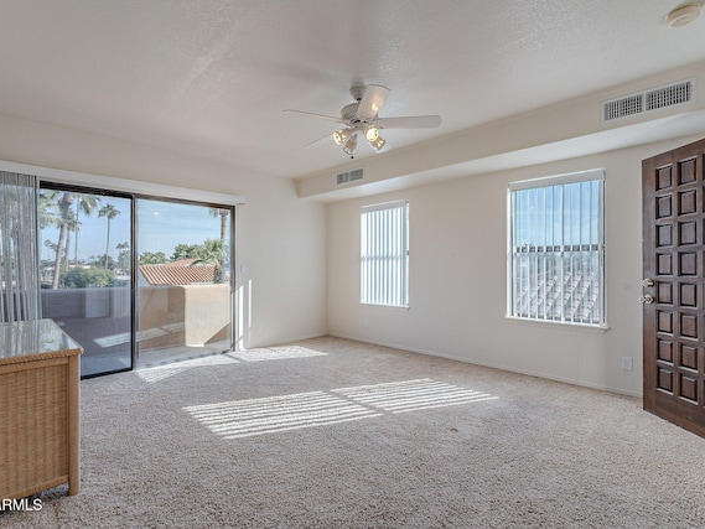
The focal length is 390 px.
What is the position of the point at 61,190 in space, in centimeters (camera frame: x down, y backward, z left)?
(-79, -406, 309)

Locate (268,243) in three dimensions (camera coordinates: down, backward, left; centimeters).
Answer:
(-33, -598, 131)

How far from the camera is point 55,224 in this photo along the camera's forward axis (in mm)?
4009

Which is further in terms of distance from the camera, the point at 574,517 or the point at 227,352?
the point at 227,352

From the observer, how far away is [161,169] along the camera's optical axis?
4.80 meters

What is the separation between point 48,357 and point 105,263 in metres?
2.70

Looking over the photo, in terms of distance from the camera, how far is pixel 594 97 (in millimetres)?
3261

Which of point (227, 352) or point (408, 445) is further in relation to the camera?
point (227, 352)

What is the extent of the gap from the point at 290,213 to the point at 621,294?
4.56 meters

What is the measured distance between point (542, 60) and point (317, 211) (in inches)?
175

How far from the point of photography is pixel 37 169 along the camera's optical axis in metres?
3.79

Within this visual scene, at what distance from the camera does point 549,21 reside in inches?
90.6

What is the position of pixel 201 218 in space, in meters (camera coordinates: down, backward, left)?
(-0.62, -5.23, 2.06)

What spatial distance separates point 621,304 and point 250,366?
4.06 meters

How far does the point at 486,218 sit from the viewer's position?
15.6 feet

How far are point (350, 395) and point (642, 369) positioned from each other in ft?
8.76

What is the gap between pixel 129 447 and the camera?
2.57 m

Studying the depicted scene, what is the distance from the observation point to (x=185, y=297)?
5.05m

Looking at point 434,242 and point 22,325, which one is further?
point 434,242

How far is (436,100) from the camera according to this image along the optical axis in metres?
3.38

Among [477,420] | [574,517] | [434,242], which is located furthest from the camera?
[434,242]

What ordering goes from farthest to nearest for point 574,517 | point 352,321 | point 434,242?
point 352,321, point 434,242, point 574,517

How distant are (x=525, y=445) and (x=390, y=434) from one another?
2.99 feet
